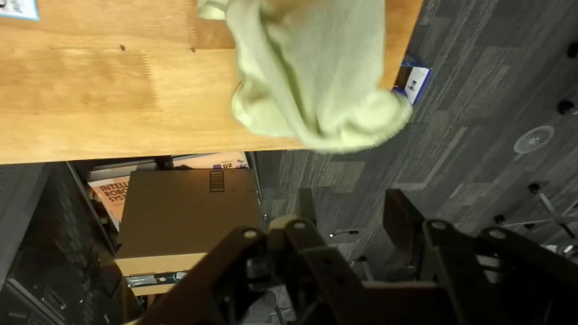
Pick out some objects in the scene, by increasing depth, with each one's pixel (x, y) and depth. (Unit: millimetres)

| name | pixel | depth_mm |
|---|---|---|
| brown cardboard box | [171, 219] | 844 |
| orange book | [110, 183] | 953 |
| black metal cabinet | [63, 267] | 1337 |

